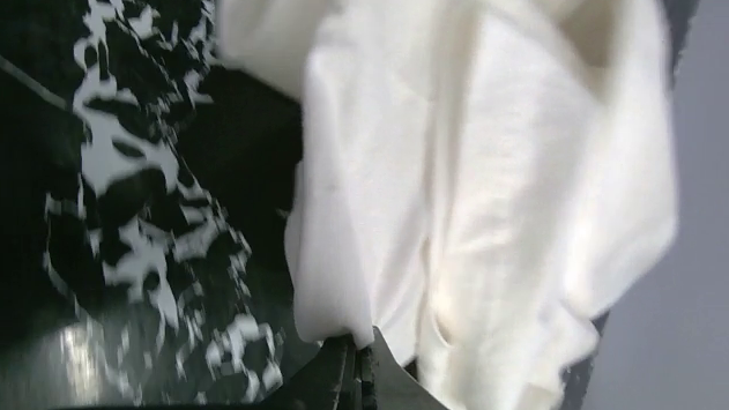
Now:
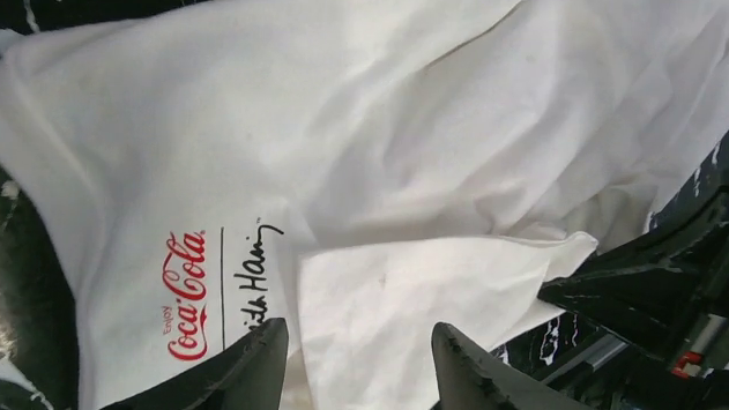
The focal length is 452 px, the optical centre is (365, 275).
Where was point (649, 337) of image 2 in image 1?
out of view
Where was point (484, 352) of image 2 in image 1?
on the gripper
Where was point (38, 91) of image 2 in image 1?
out of view
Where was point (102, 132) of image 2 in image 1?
out of view
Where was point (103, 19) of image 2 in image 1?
out of view
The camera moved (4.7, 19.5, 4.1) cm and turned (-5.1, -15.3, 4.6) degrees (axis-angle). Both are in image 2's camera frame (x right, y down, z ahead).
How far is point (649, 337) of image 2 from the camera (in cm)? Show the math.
In image 1: out of view, so can't triangulate
Depth ~ 26.4 cm
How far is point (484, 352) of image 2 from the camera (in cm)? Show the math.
In image 1: it moves with the camera, so can't triangulate
Depth ~ 11.0 cm
